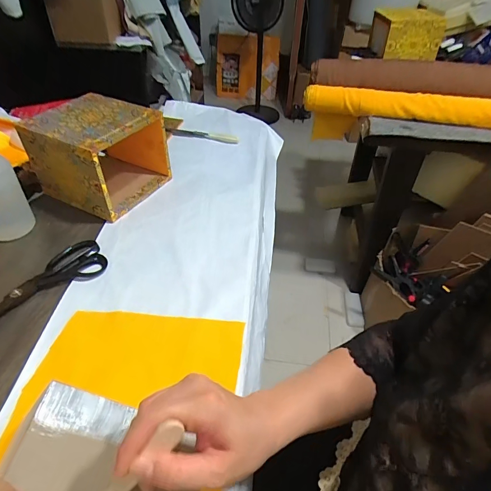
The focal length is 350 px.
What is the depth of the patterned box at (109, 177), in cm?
66.7
